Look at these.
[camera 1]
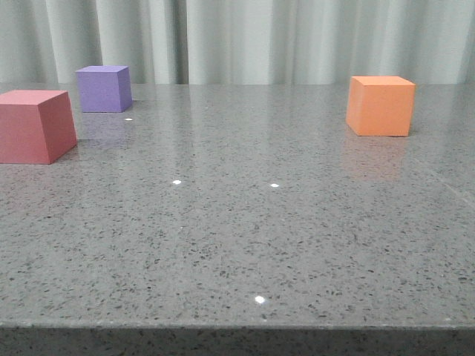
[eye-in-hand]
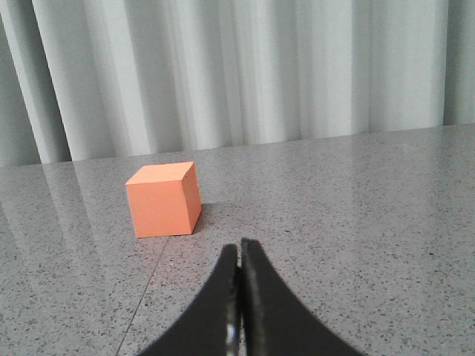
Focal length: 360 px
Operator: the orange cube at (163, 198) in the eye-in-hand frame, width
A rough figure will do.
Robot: 3 inches
